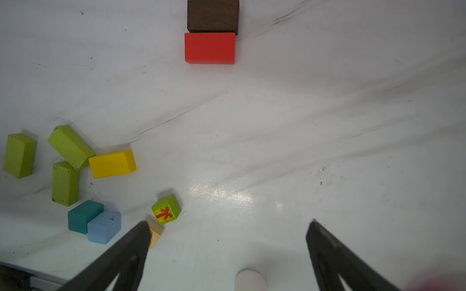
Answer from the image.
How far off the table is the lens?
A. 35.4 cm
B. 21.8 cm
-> B. 21.8 cm
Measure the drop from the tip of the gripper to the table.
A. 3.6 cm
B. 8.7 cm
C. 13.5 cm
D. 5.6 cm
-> C. 13.5 cm
